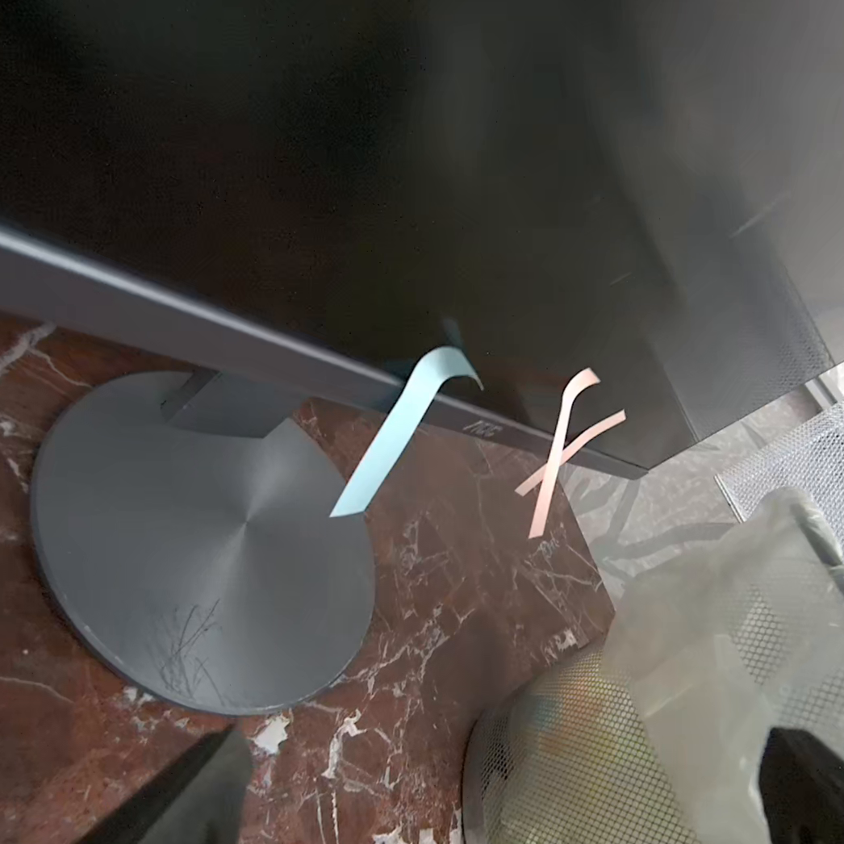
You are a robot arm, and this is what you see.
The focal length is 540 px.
- Robot, how far forward along the approach axis is the blue sticky note at (444, 364) from your fingertips in centimetres? Format: JSON
- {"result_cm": 10.8}
- What left/right and up/down correction puts the blue sticky note at (444, 364) dead ahead of the jaws in centimetres? Format: JSON Positive means right and down.
- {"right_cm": -1.9, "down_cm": -3.2}
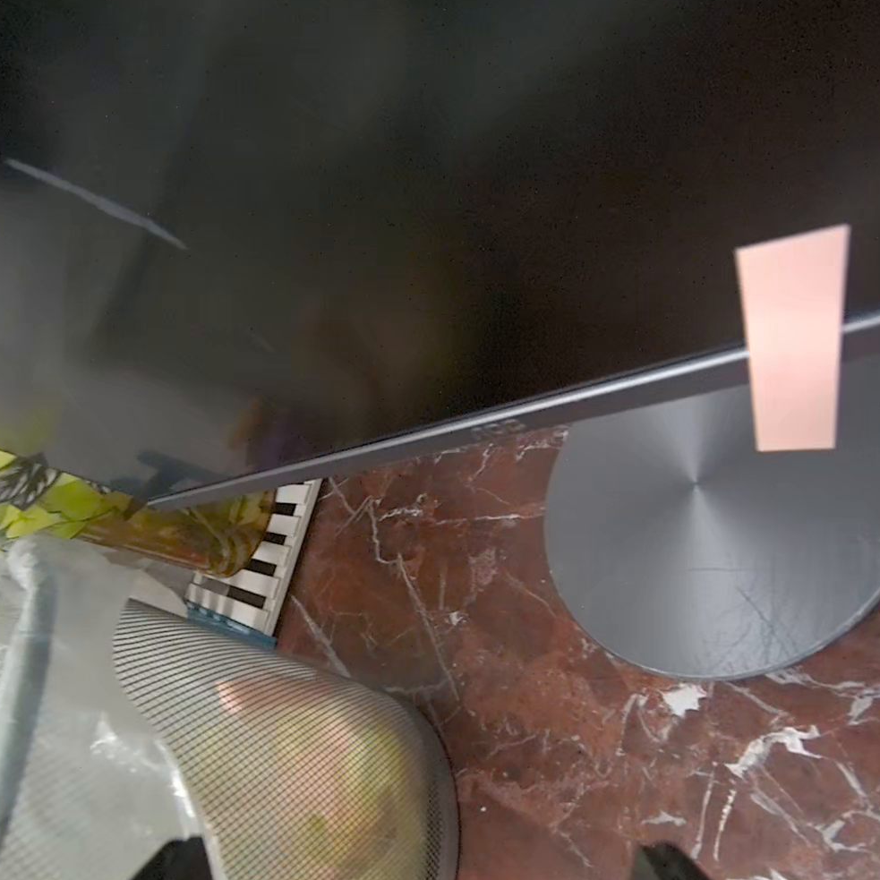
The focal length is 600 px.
- Robot, how far forward along the approach axis is the pink sticky note at (795, 268) from your fingertips in centimetres? Format: JSON
- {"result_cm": 7.8}
- What left/right and up/down correction puts the pink sticky note at (795, 268) dead ahead of the jaws in centimetres? Format: JSON Use signs: + is right and down.
- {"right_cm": 8.1, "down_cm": -7.5}
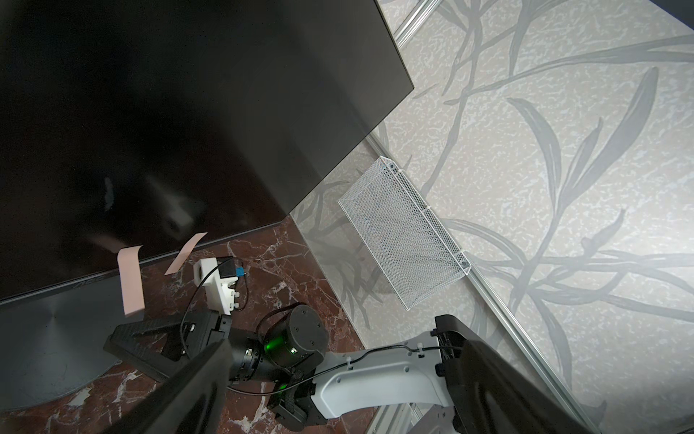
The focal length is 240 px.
- Robot, how far forward along the approach axis is the curled pink sticky note at (189, 246) from your fingertips in centimetres? Format: JSON
- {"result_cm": 21.8}
